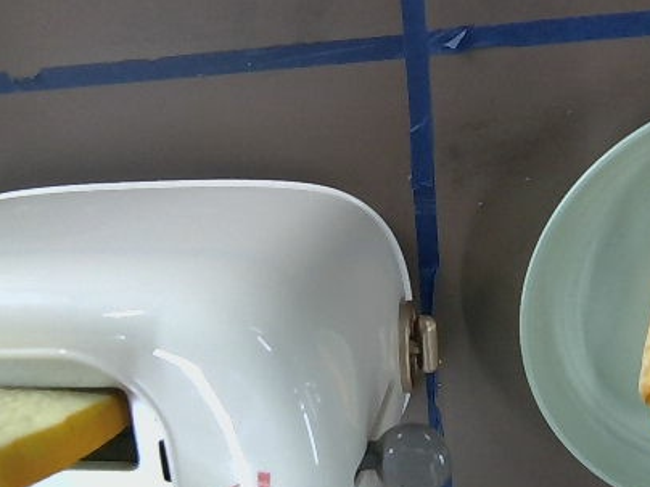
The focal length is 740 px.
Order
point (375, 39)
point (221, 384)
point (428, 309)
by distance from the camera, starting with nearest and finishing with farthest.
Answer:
point (221, 384) → point (375, 39) → point (428, 309)

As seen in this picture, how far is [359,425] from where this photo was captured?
0.22 m

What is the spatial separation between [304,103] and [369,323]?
12.3cm

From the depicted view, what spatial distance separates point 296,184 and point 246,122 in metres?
0.04

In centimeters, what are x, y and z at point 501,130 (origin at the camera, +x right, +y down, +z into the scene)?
(7.8, -5.0, 32.5)

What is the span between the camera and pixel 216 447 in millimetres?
205

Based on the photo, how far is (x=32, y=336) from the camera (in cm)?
21.1

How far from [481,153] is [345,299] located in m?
0.12

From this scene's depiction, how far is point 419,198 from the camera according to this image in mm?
341

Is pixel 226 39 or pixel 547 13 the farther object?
pixel 226 39

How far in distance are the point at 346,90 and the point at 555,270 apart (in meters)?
0.12

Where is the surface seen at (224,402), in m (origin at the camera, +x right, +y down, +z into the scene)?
(-0.027, 0.043, 0.202)

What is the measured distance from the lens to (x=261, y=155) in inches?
13.80

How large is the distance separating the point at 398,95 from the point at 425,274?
84mm

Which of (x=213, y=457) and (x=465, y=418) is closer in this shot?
(x=213, y=457)

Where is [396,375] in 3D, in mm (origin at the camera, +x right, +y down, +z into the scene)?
(28, 52, 289)

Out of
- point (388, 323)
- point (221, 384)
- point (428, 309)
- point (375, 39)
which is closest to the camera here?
point (221, 384)

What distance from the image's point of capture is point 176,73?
348 millimetres

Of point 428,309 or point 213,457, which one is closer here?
point 213,457

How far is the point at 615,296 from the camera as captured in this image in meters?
0.33

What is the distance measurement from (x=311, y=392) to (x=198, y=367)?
0.103ft

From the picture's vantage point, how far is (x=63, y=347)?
208 millimetres

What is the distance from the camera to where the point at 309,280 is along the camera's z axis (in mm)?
235
